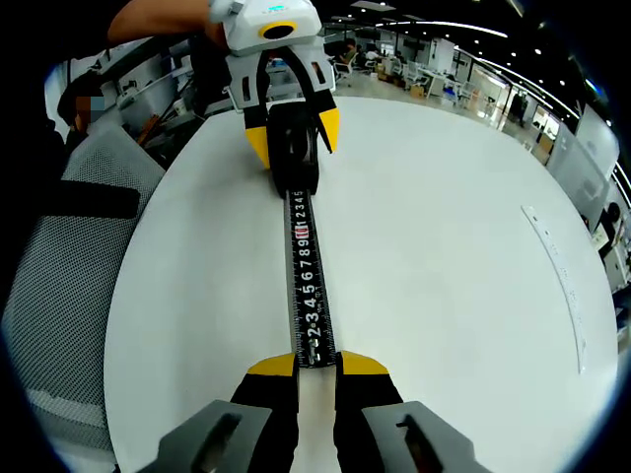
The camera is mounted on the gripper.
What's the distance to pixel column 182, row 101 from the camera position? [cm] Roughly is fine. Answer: About 70 centimeters
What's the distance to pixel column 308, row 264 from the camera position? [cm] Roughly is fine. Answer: About 15 centimeters
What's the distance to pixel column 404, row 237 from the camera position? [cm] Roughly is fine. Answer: About 17 centimeters
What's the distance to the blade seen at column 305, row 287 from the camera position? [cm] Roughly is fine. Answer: About 14 centimeters
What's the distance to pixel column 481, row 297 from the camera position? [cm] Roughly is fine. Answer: About 14 centimeters
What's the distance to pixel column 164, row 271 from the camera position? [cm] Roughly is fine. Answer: About 16 centimeters
